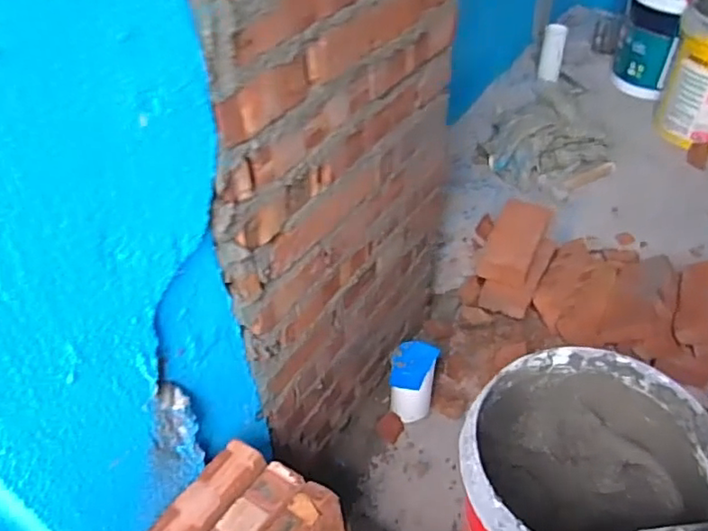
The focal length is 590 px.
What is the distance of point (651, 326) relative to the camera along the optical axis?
1128 mm

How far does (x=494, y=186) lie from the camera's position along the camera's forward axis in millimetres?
1665

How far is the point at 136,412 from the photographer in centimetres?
54.6

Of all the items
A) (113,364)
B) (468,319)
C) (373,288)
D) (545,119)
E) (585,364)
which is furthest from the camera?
(545,119)

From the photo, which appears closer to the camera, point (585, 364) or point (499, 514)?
point (499, 514)

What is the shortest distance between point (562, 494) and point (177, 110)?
2.392 feet

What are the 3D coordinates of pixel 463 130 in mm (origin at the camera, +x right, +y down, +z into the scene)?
(331, -385, 1817)

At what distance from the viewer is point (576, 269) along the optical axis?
1.270 metres

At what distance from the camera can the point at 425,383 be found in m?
1.011

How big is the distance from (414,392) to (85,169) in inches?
28.21

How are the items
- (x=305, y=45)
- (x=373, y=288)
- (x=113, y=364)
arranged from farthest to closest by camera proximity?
(x=373, y=288) > (x=305, y=45) > (x=113, y=364)

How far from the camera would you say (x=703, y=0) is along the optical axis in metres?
1.719

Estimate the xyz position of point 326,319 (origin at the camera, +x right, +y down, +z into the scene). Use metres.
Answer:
(-0.037, 0.083, 0.837)

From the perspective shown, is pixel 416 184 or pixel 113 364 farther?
pixel 416 184

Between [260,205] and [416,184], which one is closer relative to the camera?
[260,205]

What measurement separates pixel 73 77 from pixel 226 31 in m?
0.141

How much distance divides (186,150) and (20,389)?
0.224 m

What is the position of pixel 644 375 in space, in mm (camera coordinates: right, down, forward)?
(388, 149, 748)

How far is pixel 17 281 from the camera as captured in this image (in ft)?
1.358

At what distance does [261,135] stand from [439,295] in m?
0.787

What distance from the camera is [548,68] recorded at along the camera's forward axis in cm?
198.8

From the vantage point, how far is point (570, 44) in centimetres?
222.6

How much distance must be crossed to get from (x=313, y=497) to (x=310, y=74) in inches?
17.51
